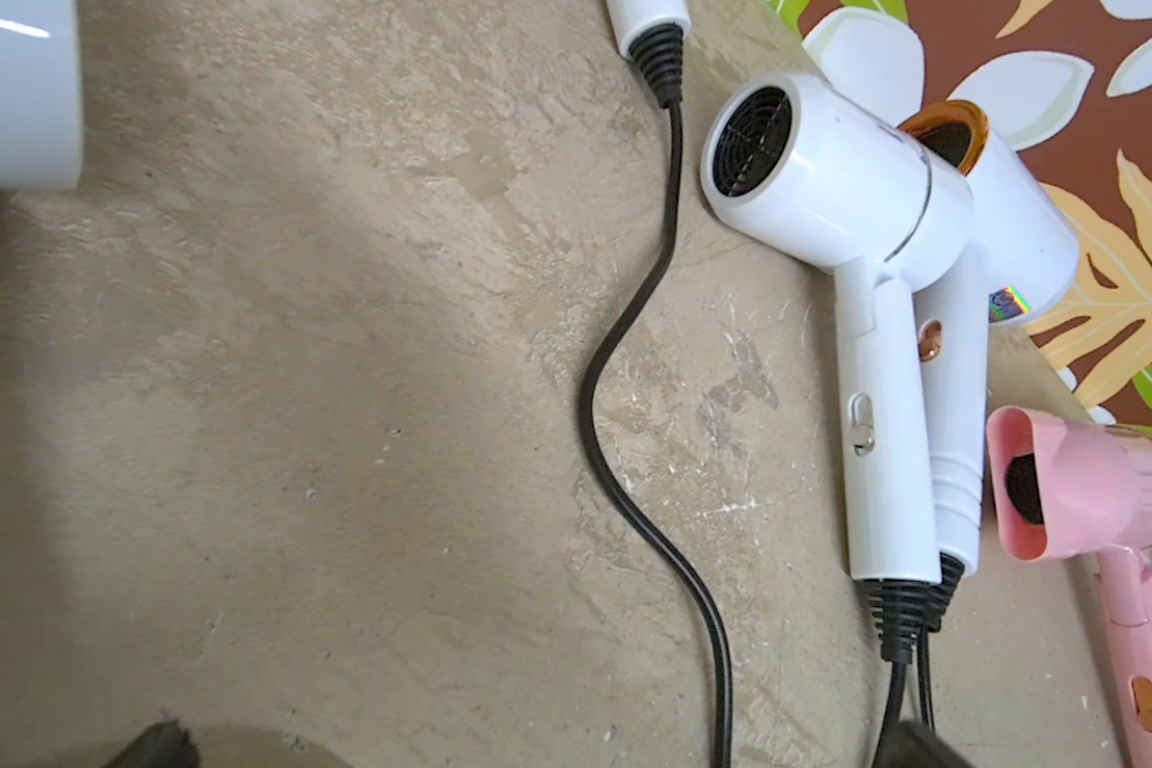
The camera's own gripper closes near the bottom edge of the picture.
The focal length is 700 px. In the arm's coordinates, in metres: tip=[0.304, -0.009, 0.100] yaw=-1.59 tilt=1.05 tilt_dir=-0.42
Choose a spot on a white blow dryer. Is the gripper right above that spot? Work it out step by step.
White blow dryer: at (812, 177)
Spot straight below the gripper: (324, 755)
Offset right in the picture ≈ 0.152 m
Offset up in the picture ≈ 0.192 m
Picture right, in the arm's axes = (cos(yaw), sin(yaw)) = (cos(-1.59), sin(-1.59)) = (-0.019, -1.000)
Picture up, in the arm's axes = (-sin(yaw), cos(yaw)) = (1.000, -0.019)
Move = offset right * picture right + offset up * picture up = 0.152 * (-0.019, -1.000) + 0.192 * (1.000, -0.019) = (0.189, -0.156) m
Goal = tip + move = (0.304, -0.009) + (0.189, -0.156) = (0.493, -0.165) m
Length of the move = sqrt(0.189^2 + (-0.156)^2) = 0.245 m
Lined up (within 0.02 m)? 0.245 >= 0.02, so no
